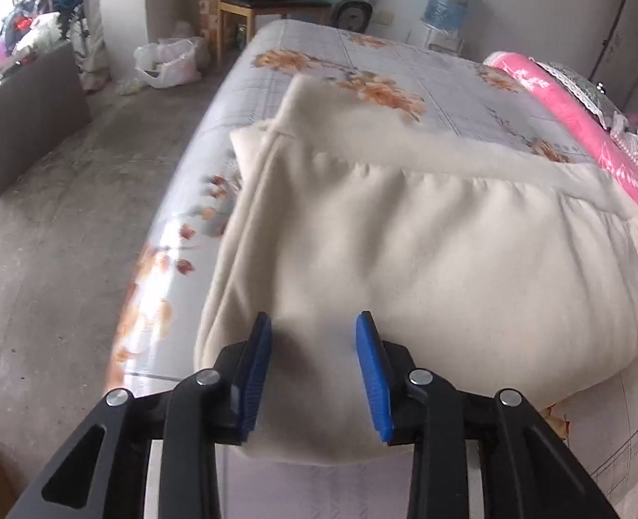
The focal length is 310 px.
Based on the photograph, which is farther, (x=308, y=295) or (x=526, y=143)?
(x=526, y=143)

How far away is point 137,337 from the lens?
132 mm

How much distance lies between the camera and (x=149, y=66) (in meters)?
1.05

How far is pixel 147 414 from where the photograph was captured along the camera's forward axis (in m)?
0.07

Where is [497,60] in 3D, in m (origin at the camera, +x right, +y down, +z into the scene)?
(0.532, -0.576, 0.645)

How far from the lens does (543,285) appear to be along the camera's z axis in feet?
0.45

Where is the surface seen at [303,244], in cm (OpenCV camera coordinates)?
(-0.7, -0.7, 14.3)

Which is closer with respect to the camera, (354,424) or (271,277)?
(354,424)

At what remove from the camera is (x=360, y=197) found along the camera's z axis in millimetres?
158

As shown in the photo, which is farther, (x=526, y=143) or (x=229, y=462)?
(x=526, y=143)

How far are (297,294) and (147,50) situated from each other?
1508 millimetres

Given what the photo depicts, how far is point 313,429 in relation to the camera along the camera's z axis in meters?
0.10

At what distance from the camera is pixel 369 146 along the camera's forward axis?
0.18 metres

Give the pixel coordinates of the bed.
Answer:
(361,53)

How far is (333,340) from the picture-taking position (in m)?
0.12

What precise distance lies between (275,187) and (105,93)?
1.60 m

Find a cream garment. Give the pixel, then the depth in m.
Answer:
(436, 248), 0.148 m

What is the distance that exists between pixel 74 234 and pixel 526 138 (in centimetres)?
104.9
